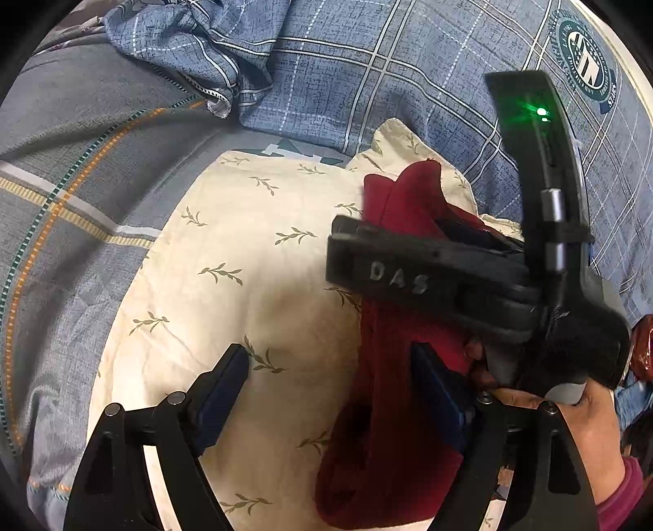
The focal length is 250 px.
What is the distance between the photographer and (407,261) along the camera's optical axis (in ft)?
0.25

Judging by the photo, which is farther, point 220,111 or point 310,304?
point 220,111

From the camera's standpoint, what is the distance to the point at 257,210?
0.15 m

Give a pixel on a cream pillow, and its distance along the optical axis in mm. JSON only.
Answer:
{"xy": [245, 253], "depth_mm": 136}

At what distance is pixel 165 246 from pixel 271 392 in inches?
4.23

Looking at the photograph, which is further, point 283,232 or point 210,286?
point 283,232

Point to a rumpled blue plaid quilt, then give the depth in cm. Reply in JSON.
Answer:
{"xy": [367, 73], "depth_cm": 17.9}

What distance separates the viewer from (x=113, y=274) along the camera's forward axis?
0.376 ft

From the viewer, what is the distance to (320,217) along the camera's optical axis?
0.16m

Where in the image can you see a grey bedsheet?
(82, 163)

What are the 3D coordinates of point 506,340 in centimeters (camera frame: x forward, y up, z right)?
(6.0, -1.8, 5.3)

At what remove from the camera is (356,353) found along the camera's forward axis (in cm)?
12.3

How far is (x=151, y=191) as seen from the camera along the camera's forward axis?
15.1 cm

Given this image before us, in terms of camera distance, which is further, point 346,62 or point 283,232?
point 346,62

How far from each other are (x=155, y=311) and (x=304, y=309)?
0.08 m

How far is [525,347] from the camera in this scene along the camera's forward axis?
6.7 cm

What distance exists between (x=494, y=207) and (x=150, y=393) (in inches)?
14.10

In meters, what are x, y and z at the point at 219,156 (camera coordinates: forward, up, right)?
(0.191, 0.110, -0.098)

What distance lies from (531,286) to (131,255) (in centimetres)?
19.9

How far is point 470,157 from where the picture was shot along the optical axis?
0.21 metres
